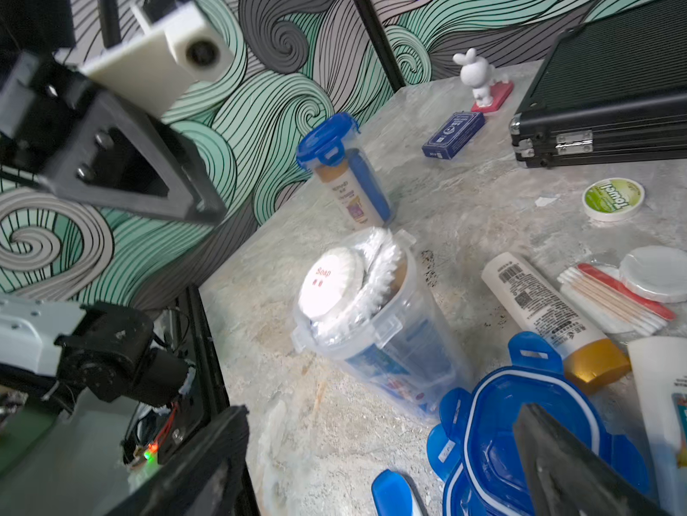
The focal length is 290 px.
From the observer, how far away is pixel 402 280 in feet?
0.500

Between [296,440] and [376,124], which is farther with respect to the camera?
[376,124]

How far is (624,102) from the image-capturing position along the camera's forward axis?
0.240m

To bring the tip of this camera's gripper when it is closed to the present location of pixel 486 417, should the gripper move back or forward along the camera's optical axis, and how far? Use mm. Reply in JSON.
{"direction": "forward", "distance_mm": 86}

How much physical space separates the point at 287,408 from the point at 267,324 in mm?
143

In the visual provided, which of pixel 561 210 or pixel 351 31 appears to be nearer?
pixel 561 210

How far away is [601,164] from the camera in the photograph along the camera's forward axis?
282 mm

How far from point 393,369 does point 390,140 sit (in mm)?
549

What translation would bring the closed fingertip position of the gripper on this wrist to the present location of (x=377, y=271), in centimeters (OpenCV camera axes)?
(0.8, -4.3, 6.1)

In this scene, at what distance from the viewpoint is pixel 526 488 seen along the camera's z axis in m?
0.150

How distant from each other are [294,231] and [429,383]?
0.450 metres

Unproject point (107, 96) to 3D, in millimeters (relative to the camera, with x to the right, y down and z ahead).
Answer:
(-134, -86, 183)

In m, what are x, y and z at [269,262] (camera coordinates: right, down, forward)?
(-0.135, 0.007, 0.570)

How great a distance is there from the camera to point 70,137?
0.185 meters

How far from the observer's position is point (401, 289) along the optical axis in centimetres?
14.7

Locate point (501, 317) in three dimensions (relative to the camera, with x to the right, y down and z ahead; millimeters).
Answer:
(144, 50, 248)

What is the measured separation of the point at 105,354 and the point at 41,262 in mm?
382

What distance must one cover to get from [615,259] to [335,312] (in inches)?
9.64

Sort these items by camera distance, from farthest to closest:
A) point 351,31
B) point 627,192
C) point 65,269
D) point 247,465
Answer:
point 351,31 → point 65,269 → point 247,465 → point 627,192

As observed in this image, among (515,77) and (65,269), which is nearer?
(515,77)

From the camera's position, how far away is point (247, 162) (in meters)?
0.718

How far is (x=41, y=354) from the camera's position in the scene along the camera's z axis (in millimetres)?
338

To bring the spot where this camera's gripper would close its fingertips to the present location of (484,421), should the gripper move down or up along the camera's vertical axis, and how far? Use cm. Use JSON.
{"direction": "down", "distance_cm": 4.9}

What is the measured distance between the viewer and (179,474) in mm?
74

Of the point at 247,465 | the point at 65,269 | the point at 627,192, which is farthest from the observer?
the point at 65,269

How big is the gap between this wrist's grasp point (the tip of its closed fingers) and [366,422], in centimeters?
19.0

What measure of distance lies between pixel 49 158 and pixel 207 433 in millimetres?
190
